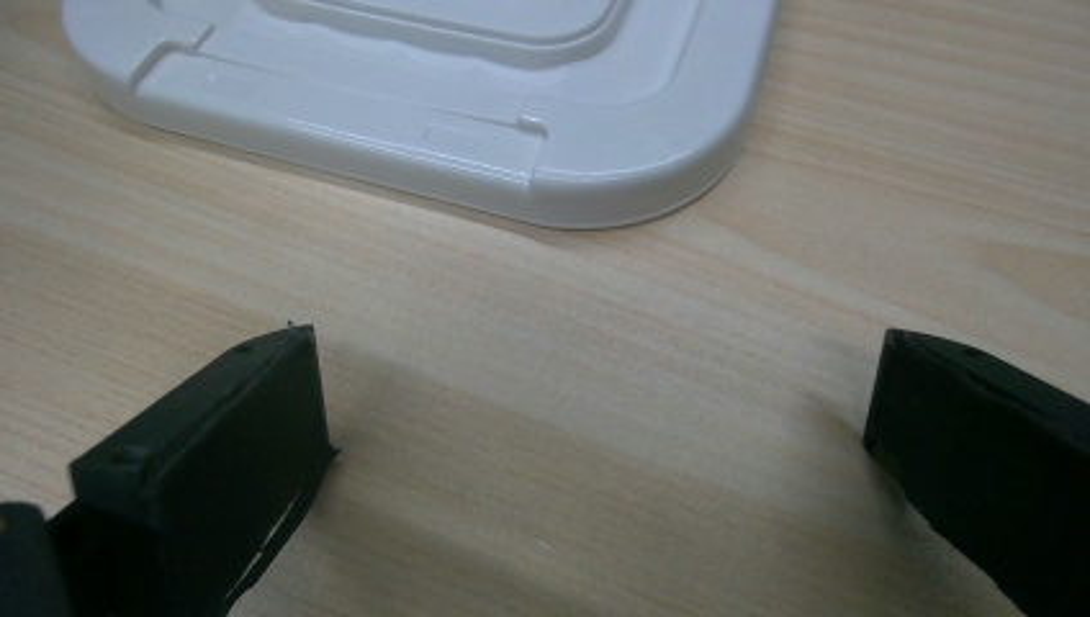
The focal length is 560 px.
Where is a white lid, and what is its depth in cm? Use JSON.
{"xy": [551, 111], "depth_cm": 11.6}
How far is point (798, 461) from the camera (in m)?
0.10
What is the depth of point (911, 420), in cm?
7.6
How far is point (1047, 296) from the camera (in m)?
0.11
